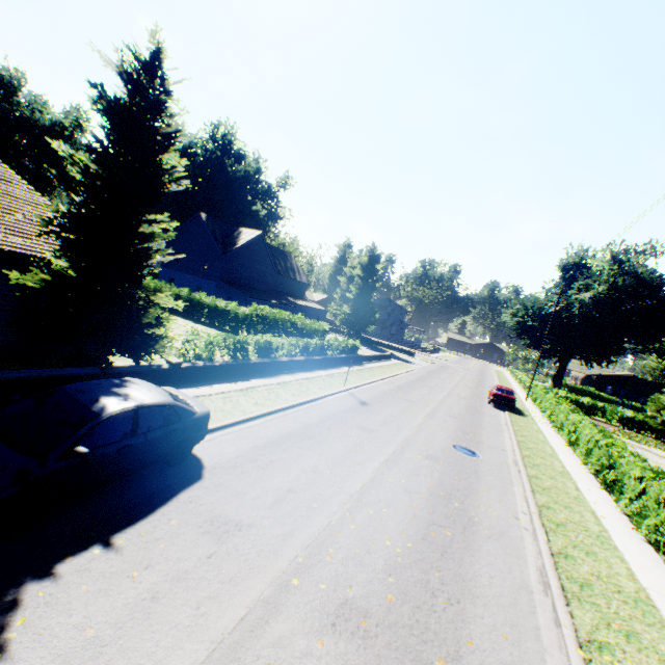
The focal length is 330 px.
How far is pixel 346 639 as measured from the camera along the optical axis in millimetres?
4629

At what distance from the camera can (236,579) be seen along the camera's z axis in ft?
16.7

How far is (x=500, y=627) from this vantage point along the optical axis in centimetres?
555

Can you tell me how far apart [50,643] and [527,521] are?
10.6 meters

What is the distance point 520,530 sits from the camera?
8.82 m

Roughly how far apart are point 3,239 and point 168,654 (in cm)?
1240

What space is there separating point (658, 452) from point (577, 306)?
78.8ft

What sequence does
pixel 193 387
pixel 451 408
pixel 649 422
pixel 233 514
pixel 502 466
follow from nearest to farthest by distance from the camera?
pixel 233 514 → pixel 193 387 → pixel 502 466 → pixel 451 408 → pixel 649 422

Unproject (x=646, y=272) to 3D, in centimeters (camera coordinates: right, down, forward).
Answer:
(4372, -831, 4625)

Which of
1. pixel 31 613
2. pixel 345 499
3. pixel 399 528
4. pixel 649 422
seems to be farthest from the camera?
pixel 649 422

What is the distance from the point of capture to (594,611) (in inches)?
251

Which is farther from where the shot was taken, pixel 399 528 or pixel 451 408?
pixel 451 408

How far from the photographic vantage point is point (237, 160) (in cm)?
5328

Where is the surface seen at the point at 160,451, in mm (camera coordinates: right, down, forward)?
(-3598, 2489, 6957)

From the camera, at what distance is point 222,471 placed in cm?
786

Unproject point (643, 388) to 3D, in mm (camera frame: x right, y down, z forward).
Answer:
(39719, 7095, 42438)

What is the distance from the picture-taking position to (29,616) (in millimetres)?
3893

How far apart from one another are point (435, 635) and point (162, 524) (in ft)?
15.6

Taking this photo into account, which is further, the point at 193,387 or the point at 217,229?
the point at 217,229

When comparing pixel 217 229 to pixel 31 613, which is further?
pixel 217 229

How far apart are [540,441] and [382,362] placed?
1768 cm

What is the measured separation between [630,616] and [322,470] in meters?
6.86

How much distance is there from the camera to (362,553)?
6.38 metres
